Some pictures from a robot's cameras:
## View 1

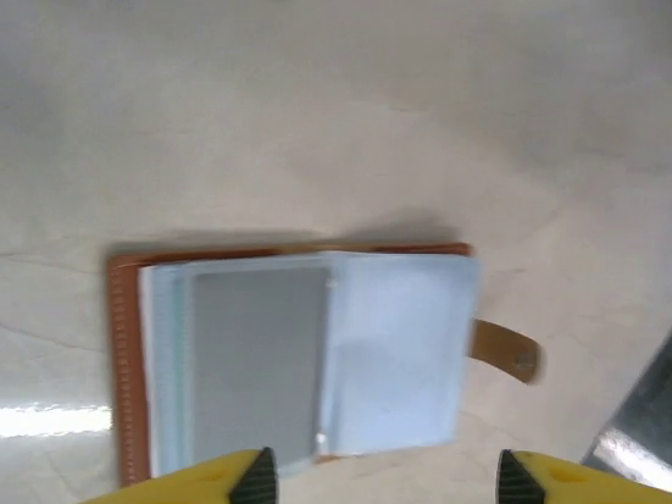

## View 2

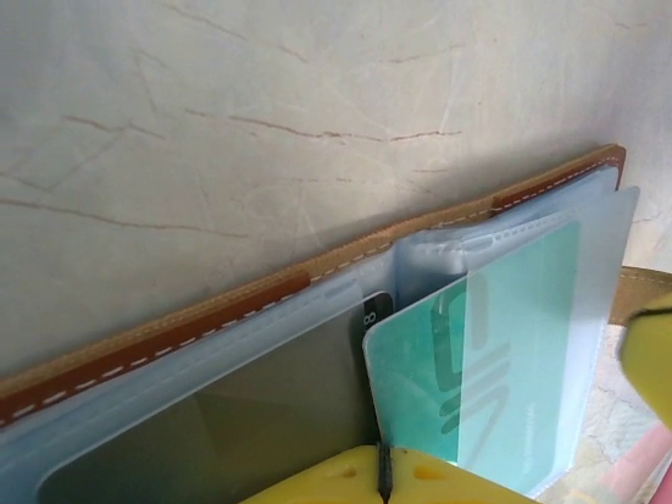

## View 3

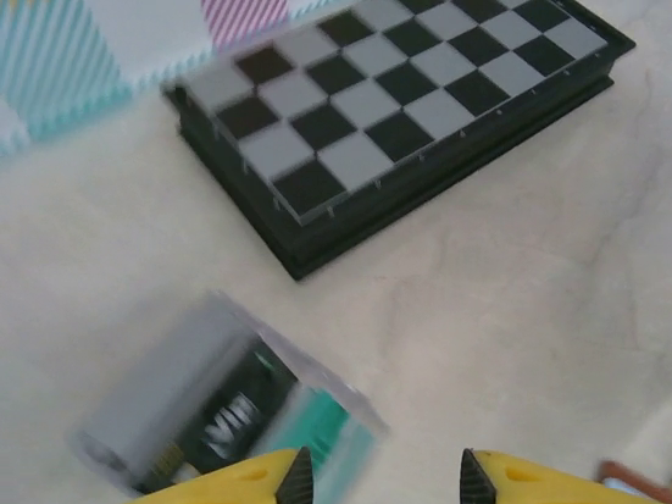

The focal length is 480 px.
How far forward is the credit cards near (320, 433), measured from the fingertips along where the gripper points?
12.9 centimetres more.
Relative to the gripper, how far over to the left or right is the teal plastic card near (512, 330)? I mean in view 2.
Probably 2.6 centimetres to the right.
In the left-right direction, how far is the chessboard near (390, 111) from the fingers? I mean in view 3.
Probably 0.6 centimetres to the right.
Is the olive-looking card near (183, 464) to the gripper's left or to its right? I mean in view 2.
It's left for the olive-looking card near (183, 464).
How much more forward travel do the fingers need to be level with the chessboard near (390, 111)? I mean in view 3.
About 31.5 centimetres, forward only.
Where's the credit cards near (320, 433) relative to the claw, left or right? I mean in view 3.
It's left for the credit cards near (320, 433).
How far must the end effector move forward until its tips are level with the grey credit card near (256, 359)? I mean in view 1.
8.2 centimetres in the pointing direction.
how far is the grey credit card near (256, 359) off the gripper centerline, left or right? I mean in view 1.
Close to 4.8 centimetres to the left.
